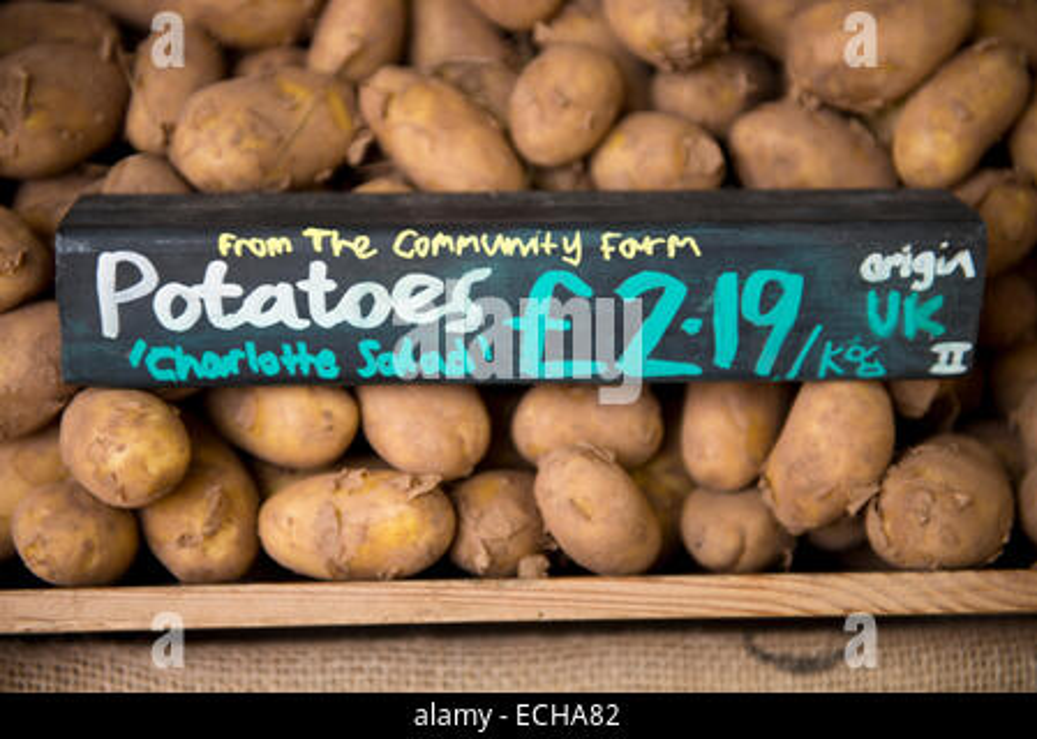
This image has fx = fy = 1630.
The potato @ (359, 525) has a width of 3.8 cm.
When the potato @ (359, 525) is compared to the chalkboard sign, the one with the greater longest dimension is the chalkboard sign.
